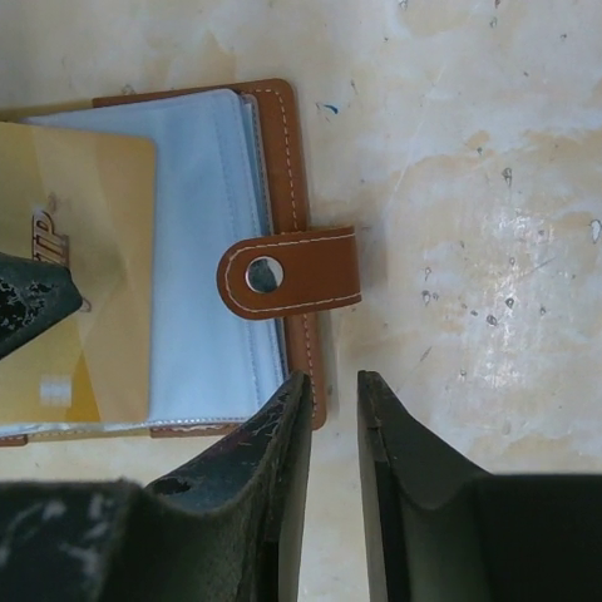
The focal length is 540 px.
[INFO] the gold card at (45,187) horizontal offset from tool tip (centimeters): left by 8.1
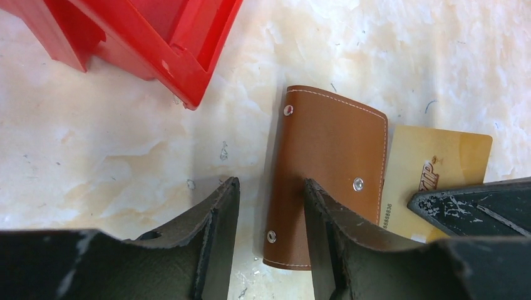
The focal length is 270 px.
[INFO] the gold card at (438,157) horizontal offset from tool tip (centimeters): right by 10.7
